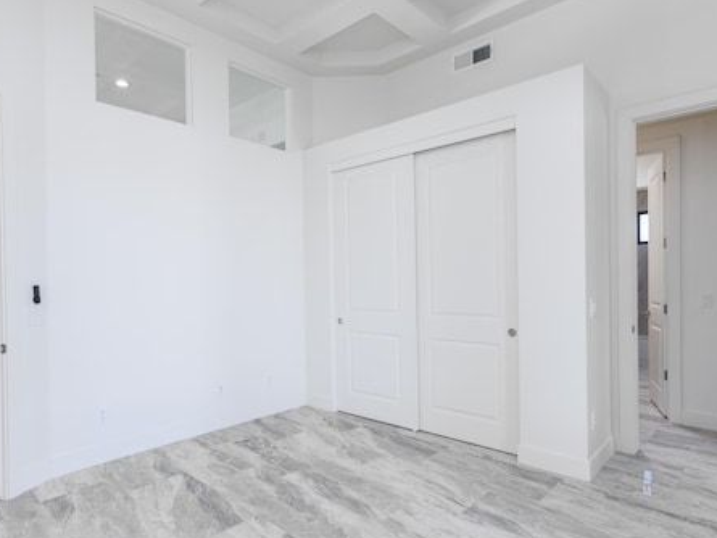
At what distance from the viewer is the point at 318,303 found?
4.53 metres

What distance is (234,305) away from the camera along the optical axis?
13.0 ft

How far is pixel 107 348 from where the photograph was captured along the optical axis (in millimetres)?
3087

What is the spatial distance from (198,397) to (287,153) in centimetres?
252

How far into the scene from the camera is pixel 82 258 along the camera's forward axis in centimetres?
297

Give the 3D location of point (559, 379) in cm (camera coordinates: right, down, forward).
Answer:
(132, 74, 312)

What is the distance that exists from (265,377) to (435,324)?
1698 mm

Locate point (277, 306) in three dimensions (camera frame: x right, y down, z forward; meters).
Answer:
(-0.82, 0.38, 4.38)

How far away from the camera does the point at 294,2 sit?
3838 millimetres

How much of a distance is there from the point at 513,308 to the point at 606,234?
2.84 ft

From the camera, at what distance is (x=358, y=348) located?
14.1ft

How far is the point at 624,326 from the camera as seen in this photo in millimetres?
3533

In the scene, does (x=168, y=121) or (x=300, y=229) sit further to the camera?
(x=300, y=229)

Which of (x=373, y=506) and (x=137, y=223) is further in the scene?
(x=137, y=223)

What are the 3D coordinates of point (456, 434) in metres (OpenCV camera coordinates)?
(0.77, 1.34, 3.67)

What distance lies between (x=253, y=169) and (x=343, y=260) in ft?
4.01

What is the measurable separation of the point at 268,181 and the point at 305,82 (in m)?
1.27

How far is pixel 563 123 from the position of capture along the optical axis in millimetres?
3131

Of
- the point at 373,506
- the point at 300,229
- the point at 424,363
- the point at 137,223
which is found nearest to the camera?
the point at 373,506

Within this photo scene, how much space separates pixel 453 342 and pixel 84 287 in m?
2.84

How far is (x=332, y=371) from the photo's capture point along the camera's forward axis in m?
4.41

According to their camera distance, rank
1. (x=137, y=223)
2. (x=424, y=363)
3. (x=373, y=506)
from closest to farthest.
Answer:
(x=373, y=506) → (x=137, y=223) → (x=424, y=363)

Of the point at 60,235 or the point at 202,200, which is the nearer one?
the point at 60,235
